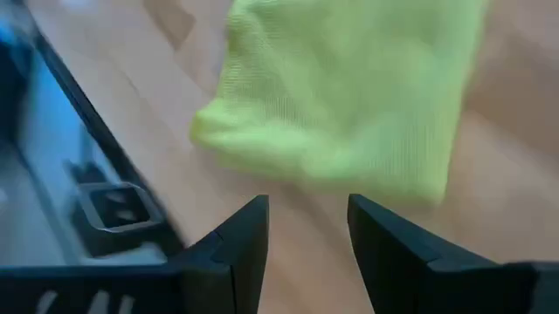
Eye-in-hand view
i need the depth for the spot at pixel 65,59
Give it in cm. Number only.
30.6
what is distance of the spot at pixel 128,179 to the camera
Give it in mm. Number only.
244
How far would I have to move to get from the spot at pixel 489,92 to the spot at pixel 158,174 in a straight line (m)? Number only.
0.225
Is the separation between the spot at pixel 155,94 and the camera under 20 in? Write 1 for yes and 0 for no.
1
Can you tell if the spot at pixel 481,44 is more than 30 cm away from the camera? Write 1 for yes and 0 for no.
0
